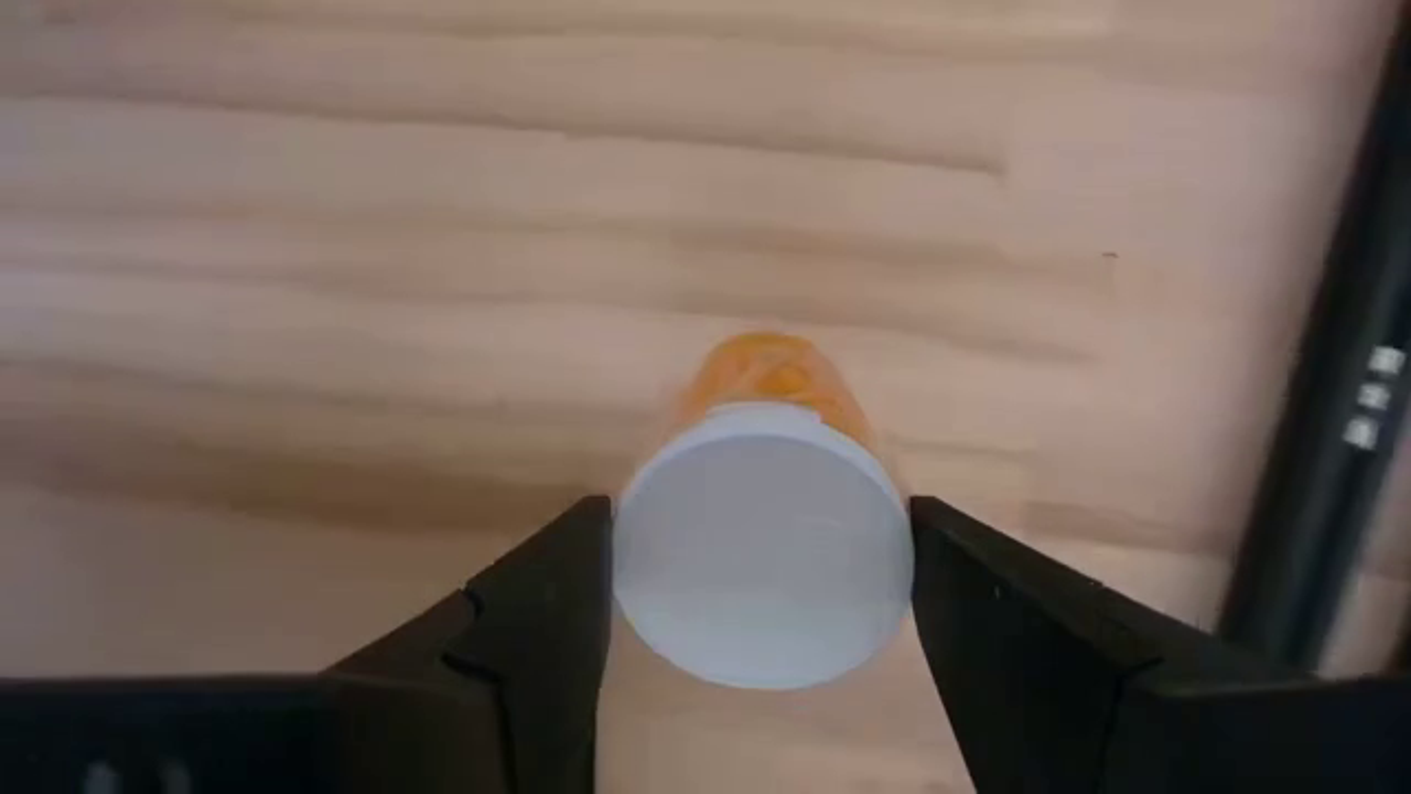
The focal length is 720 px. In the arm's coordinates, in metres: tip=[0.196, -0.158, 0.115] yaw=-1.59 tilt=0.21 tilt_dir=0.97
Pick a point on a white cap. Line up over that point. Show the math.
White cap: at (759, 550)
Where the gripper would land: (766, 524)
Offset right in the image ≈ -0.001 m
Offset up in the image ≈ -0.002 m
Image right, in the arm's axes = (cos(yaw), sin(yaw)) = (cos(-1.59), sin(-1.59)) = (-0.019, -1.000)
Image up, in the arm's axes = (-sin(yaw), cos(yaw)) = (1.000, -0.019)
Move = offset right * image right + offset up * image up = -0.001 * (-0.019, -1.000) + (-0.002) * (1.000, -0.019) = (-0.002, 0.001) m
Goal = tip + move = (0.196, -0.158) + (-0.002, 0.001) = (0.194, -0.157) m
Distance to move = sqrt((-0.002)^2 + 0.001^2) = 0.002 m
Lined up before moving (within 0.02 m)? 0.002 < 0.02, so yes
